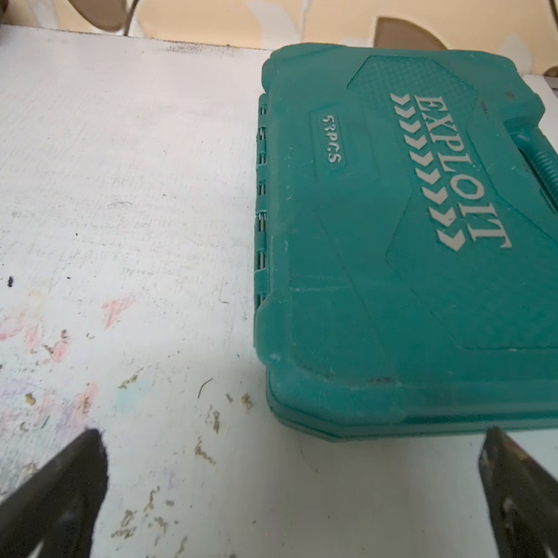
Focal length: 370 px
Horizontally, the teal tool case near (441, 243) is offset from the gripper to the right.
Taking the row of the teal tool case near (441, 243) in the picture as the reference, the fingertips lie below it.
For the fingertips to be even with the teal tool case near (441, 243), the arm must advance 9.1 centimeters.
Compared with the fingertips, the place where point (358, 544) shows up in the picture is lower.
